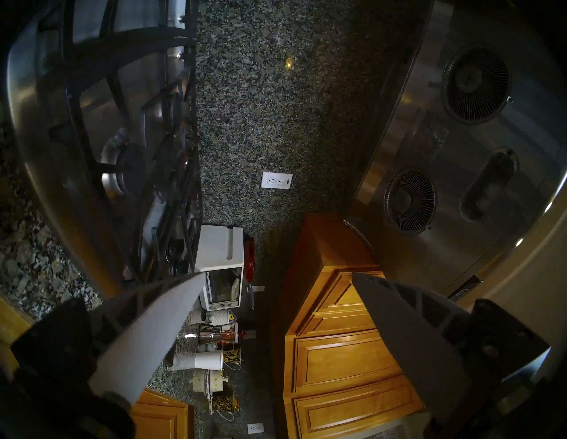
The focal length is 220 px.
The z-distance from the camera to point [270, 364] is 157 cm.
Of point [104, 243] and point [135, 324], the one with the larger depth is point [104, 243].
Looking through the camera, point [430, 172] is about 56 cm away.
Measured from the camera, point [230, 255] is 82 cm away.
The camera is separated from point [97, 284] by 20 cm.
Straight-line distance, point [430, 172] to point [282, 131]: 46 cm.
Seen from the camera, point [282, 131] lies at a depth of 68 cm.
